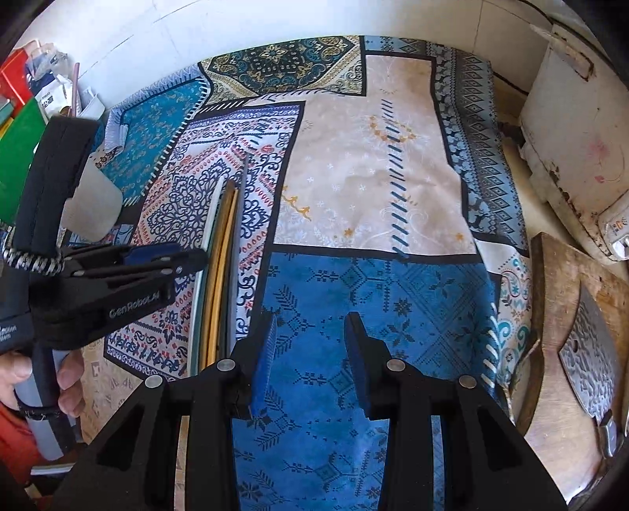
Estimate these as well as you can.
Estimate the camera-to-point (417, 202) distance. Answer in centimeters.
18.8 cm
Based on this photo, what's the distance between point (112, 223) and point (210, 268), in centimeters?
18.0 cm
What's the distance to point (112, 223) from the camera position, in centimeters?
23.1 cm
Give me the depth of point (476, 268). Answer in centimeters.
15.0 cm
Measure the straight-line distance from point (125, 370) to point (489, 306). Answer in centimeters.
31.8 cm
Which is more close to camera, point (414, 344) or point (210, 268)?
point (414, 344)
